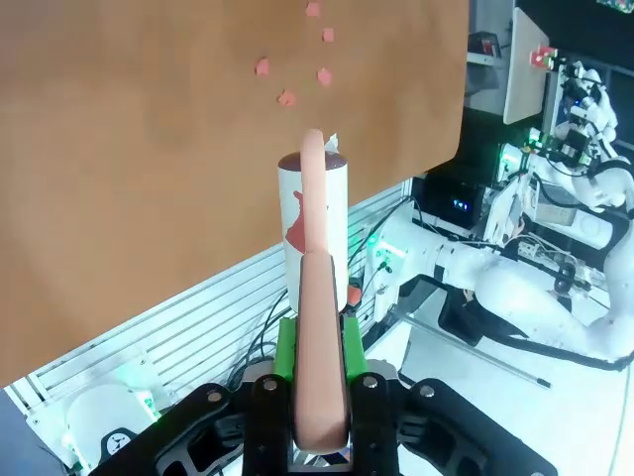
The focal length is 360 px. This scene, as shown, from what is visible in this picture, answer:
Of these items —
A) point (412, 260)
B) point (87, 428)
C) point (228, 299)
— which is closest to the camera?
point (87, 428)

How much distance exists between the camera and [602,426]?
1958 millimetres

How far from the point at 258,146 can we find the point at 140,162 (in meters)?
0.155

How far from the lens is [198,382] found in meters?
0.599

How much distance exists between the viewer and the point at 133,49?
0.275 metres

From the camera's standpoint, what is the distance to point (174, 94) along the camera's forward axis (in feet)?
1.077

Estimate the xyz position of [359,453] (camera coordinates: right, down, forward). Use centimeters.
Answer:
(1.1, 5.4, 8.2)

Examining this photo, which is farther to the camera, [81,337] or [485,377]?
[485,377]

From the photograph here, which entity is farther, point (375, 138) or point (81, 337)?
point (375, 138)

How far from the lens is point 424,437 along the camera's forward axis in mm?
101

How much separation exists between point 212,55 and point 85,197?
19.8cm

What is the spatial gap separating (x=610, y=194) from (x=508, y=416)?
2270 mm

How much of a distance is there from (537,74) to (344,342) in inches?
93.48

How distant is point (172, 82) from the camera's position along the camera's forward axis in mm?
321

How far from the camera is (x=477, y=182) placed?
179.3cm

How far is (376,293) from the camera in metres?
1.044

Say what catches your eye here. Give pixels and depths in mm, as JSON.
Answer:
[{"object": "scraps", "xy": [324, 76], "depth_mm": 470}, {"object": "table", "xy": [150, 149], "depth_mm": 331}, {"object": "handle", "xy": [319, 298], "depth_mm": 145}]

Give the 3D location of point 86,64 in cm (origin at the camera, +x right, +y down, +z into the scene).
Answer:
(-20.7, -16.1, 24.8)
